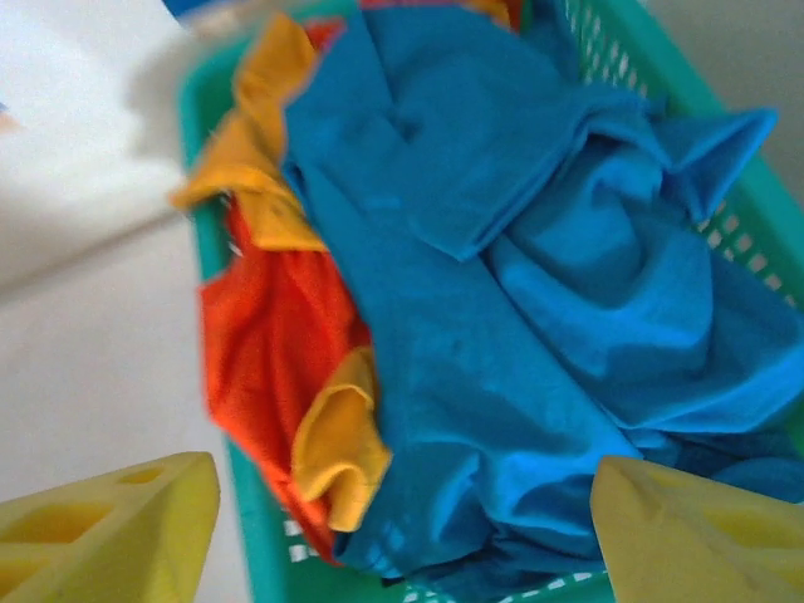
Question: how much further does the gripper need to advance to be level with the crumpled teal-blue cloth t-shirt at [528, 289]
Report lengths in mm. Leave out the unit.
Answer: 92

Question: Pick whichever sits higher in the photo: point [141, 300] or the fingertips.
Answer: point [141, 300]

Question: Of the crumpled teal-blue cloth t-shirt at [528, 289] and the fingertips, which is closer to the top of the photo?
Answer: the crumpled teal-blue cloth t-shirt at [528, 289]

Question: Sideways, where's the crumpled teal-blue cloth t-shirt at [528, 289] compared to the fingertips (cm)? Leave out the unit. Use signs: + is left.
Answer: -4.4

